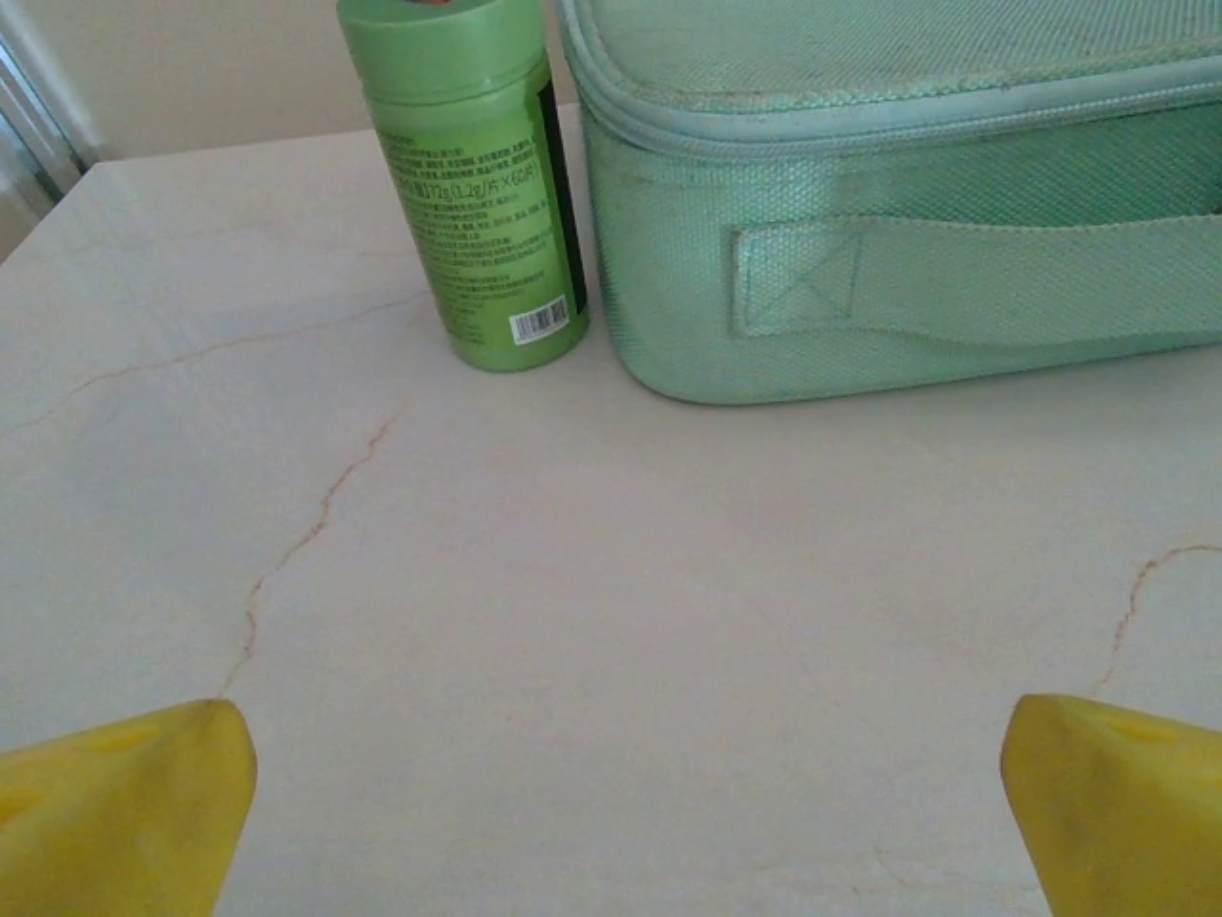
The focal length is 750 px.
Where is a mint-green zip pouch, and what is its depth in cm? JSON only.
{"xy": [854, 195], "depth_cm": 17.1}
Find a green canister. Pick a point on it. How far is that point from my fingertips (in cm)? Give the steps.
Where the fingertips would meet: pixel (624, 736), depth ≈ 9.4 cm
Green canister: pixel (455, 77), depth ≈ 17.7 cm
Ahead = object depth − fingertip depth = 17.7 − 9.4 = 8.3 cm
Right of the fingertips ≈ -3.9 cm
Down from the fingertips ≈ -12.5 cm
Distance = √(ahead² + right² + down²) = √(8.3² + (-3.9)² + (-12.5)²) = 15.5 cm
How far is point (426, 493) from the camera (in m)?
0.21
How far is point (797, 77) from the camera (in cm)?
16.7
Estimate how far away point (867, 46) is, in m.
0.17
